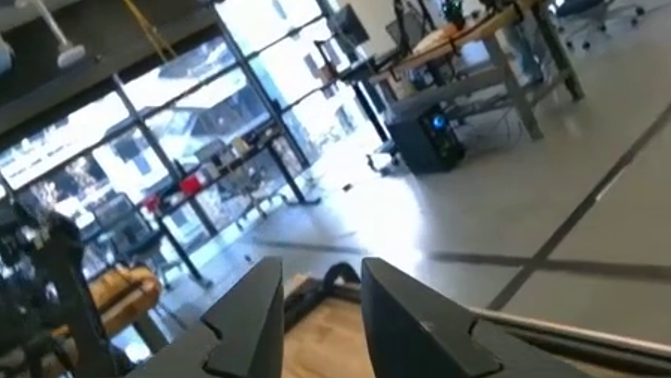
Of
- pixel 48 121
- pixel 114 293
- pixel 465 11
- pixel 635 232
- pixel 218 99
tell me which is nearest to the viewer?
pixel 114 293

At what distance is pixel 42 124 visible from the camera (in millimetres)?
4386

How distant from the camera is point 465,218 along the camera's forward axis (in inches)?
121.72

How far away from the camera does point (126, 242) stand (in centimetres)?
462.8

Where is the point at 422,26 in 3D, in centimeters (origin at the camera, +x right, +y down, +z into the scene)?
(75.6, -144.6, 443.4)

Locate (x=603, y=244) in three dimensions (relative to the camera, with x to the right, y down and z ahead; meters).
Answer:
(1.132, 0.236, 2.184)

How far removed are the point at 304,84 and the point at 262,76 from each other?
470 millimetres

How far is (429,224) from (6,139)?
387.2 cm

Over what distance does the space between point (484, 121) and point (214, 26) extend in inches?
113.50

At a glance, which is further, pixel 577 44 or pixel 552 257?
pixel 577 44

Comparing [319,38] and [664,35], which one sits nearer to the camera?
[664,35]

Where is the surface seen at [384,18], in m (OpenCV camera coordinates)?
(0.486, -1.728, 5.033)

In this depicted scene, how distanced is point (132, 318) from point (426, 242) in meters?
1.833

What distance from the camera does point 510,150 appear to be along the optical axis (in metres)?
3.720

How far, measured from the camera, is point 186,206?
4.879 meters

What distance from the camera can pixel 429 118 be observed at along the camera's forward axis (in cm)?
398.2

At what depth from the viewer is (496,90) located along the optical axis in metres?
4.166

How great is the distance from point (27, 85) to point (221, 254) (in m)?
2.458

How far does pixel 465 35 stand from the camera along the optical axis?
11.553 ft

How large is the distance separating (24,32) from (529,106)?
444.7 centimetres

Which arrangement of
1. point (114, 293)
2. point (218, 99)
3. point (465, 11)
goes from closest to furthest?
point (114, 293) < point (465, 11) < point (218, 99)

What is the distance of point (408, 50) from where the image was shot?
452.6 centimetres

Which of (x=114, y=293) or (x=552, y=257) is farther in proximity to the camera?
(x=552, y=257)
